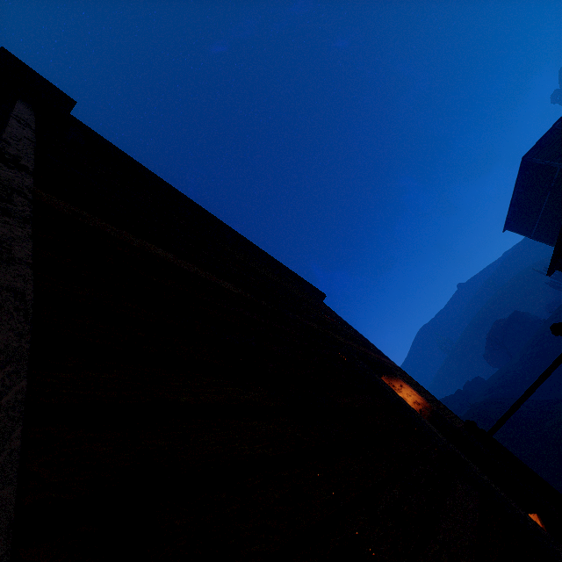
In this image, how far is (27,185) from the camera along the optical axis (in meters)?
1.45

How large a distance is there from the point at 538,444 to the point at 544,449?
76 centimetres

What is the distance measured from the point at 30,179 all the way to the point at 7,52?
4080mm

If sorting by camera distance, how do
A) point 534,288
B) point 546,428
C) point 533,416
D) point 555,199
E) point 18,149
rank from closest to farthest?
point 18,149 < point 555,199 < point 546,428 < point 533,416 < point 534,288

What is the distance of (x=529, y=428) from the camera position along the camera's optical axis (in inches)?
902

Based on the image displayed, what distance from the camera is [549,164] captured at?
18.8m

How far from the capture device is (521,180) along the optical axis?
21078 millimetres

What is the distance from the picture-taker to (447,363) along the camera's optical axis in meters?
76.8

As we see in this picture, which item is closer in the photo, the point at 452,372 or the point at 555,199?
the point at 555,199

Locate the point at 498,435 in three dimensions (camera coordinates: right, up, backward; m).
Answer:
(18.04, -12.87, -23.33)

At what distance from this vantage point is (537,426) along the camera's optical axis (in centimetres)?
2277

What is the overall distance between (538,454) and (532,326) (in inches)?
1327

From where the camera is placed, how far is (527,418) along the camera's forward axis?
24.4 m

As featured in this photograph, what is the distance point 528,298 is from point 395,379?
77616mm

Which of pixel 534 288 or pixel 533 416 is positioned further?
pixel 534 288

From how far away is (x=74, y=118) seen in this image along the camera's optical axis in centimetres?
379

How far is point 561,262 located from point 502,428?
2247 centimetres

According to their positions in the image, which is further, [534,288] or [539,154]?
[534,288]

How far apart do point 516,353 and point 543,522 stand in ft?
165

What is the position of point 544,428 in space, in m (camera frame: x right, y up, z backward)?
(20.59, -11.54, -21.92)

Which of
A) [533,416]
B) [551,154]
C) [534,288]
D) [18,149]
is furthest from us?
[534,288]

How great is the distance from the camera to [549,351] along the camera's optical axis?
34.6 m

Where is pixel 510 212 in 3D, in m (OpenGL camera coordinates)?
(19.59, 5.80, -23.97)
